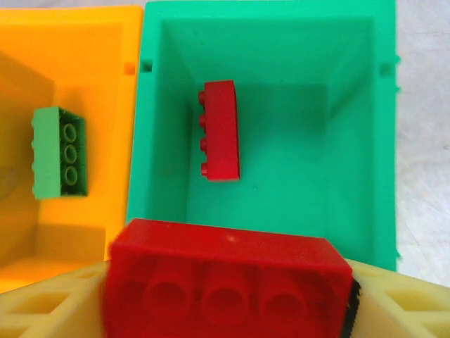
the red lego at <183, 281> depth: 66 millimetres
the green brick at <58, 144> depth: 187 millimetres
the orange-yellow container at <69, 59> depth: 188 millimetres
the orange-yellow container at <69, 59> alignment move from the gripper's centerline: Left 107 millimetres, up 57 millimetres
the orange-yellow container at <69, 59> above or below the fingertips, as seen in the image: Above
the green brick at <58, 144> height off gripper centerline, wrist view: Up 5 millimetres
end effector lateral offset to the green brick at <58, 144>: Left 113 millimetres
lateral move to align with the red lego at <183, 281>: Left 10 millimetres
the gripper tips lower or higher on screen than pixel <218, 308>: Higher
